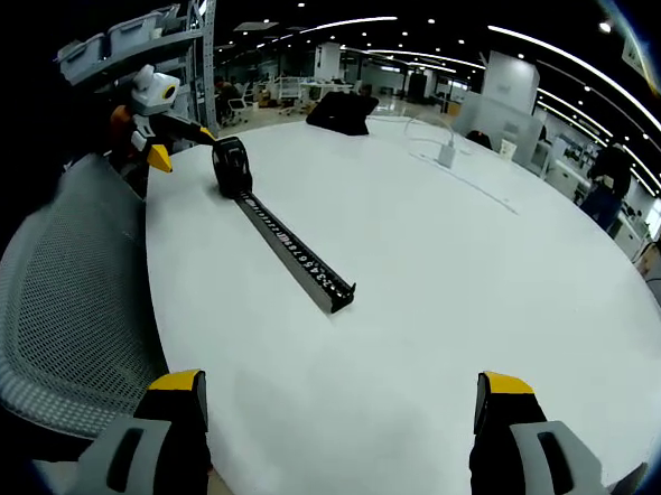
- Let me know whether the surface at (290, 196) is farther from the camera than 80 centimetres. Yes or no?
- no
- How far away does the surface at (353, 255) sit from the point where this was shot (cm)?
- 24.8 centimetres
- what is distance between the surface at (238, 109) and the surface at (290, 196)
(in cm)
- 367.3 centimetres
